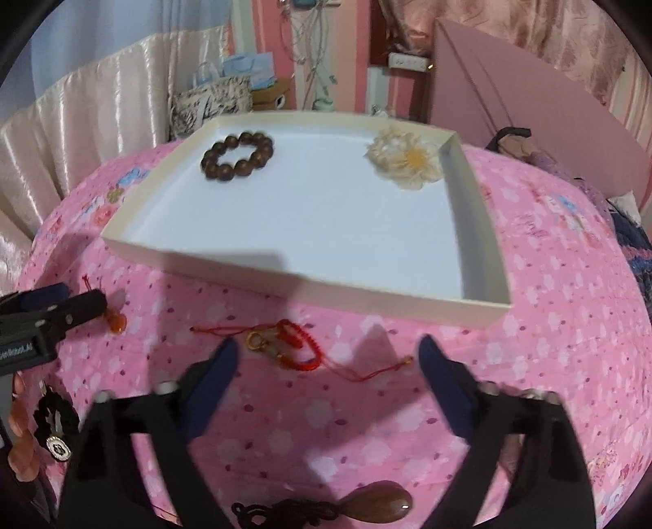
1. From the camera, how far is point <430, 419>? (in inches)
4.5 inches
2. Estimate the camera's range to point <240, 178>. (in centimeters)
24.4 centimeters
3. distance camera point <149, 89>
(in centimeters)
34.5 centimeters
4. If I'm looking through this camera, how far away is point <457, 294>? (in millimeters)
161 millimeters
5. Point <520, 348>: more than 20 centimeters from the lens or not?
nope
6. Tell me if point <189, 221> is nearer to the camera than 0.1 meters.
nope
